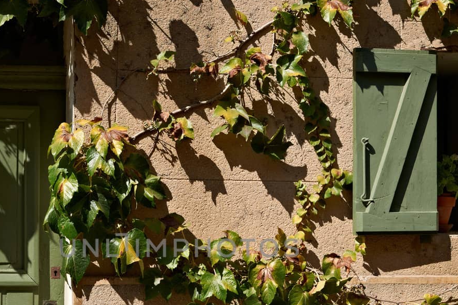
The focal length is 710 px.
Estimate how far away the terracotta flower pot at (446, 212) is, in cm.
382.8
